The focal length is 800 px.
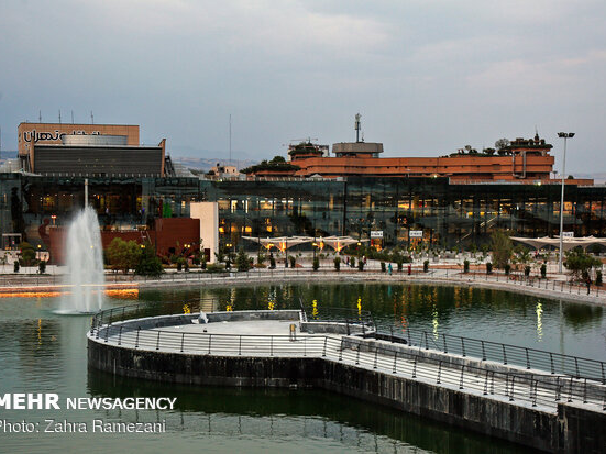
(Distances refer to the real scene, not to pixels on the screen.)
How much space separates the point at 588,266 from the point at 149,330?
44.4 meters

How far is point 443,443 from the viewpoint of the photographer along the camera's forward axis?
2951cm

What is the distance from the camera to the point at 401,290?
70.8 m

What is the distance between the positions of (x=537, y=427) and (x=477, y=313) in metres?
29.7

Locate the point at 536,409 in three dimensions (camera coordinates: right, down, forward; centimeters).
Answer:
(812, 636, 2764)

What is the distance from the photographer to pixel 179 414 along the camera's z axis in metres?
32.7

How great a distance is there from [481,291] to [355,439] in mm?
41609

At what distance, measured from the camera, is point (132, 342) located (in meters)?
39.0

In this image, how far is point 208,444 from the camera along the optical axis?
29522mm

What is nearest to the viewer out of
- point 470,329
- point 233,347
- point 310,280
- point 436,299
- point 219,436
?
point 219,436

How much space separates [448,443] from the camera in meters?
29.4

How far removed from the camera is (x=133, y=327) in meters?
41.7

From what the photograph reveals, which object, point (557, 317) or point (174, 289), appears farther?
point (174, 289)

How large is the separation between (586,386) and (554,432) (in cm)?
272

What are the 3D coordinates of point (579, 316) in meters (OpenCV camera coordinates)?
(19.45, 6.28, 55.86)

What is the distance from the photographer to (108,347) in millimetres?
37785

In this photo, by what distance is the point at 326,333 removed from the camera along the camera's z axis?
41.6 m

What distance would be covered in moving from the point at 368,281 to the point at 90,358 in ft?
139

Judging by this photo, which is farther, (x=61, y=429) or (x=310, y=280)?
(x=310, y=280)

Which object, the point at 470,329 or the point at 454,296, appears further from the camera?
the point at 454,296

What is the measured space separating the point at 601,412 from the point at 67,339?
102ft

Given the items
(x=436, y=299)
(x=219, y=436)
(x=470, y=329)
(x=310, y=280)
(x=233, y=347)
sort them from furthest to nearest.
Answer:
(x=310, y=280) > (x=436, y=299) > (x=470, y=329) > (x=233, y=347) > (x=219, y=436)

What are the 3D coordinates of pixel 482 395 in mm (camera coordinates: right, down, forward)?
(6654, 6247, 29463)
